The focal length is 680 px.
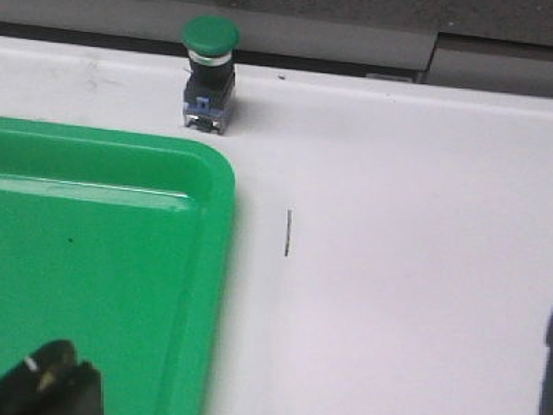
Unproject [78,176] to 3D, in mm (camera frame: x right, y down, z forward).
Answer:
(-128, -20, 445)

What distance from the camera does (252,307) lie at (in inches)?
15.73

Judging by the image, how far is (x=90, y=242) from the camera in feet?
1.37

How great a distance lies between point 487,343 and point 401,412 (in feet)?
0.24

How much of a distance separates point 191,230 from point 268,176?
0.07 m

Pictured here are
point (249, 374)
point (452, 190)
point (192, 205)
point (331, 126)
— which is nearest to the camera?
point (249, 374)

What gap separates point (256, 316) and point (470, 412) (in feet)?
0.42

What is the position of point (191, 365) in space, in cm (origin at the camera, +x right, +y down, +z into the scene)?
(-4.2, 7.9, 34.2)

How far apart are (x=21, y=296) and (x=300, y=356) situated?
160mm

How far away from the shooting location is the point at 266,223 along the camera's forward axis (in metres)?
0.44

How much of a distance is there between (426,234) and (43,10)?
0.33 m

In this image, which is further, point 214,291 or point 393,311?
point 393,311

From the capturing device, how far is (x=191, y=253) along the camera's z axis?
1.353ft

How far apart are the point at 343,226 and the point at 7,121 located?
0.733 feet

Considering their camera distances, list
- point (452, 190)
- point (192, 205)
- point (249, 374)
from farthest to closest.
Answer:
point (452, 190), point (192, 205), point (249, 374)

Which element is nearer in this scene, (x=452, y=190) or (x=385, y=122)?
(x=452, y=190)

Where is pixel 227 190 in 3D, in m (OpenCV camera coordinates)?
(-0.030, -0.011, 0.422)

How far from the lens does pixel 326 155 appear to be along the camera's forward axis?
48.9 centimetres

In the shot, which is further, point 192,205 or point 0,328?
point 192,205

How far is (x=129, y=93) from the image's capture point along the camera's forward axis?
0.51 m

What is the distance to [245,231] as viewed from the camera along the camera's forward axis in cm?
43.6

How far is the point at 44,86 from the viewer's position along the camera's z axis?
19.95 inches

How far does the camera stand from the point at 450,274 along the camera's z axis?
1.407 feet
